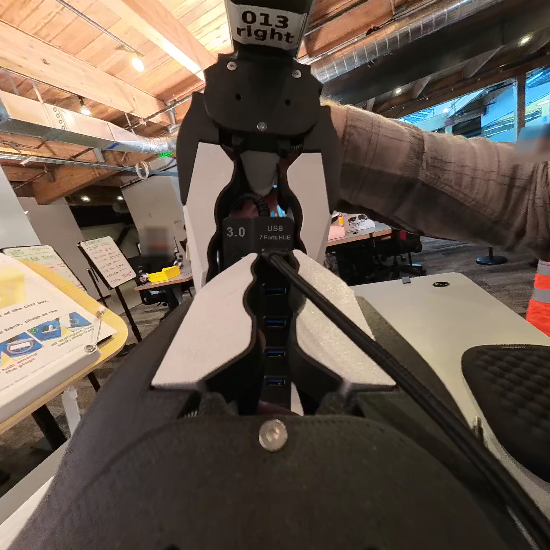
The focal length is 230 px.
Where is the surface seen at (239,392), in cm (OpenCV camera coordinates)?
(-1.1, 3.8, 7.5)

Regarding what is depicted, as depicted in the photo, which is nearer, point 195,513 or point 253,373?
point 195,513

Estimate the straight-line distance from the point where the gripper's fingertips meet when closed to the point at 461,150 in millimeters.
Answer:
226

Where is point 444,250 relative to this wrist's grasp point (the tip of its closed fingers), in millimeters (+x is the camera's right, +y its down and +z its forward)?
(2370, -329, 3091)

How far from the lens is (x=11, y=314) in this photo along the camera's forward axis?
0.286 meters

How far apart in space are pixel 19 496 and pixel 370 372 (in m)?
0.535

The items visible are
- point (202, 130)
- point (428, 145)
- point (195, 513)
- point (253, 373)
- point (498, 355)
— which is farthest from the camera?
point (498, 355)

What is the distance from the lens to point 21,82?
2808 mm

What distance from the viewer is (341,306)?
8.8 cm

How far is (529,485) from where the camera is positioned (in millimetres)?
198

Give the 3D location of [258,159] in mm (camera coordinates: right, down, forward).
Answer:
(-12, -84, 167)

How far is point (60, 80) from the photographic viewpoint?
8.327 feet

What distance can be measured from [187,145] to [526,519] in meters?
0.186

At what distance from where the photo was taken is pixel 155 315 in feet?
13.131

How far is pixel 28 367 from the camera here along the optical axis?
0.821 feet

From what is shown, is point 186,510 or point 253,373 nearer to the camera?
point 186,510

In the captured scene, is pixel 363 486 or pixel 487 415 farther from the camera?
pixel 487 415

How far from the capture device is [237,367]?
6.8 cm

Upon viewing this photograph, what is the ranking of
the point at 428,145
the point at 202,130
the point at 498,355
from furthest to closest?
the point at 498,355 > the point at 428,145 > the point at 202,130

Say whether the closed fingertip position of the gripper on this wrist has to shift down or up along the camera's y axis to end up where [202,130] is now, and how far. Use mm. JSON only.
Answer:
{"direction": "up", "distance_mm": 78}

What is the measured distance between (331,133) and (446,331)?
1.384ft

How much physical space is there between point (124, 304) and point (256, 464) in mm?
1858

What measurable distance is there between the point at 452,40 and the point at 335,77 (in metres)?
1.453

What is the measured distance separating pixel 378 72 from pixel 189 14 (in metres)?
2.525

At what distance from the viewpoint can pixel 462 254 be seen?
9.568 ft

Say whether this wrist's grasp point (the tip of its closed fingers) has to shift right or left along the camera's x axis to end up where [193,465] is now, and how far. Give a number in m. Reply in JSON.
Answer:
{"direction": "left", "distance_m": 0.016}

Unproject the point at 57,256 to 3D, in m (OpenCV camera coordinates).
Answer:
(-1.178, -0.102, 1.252)
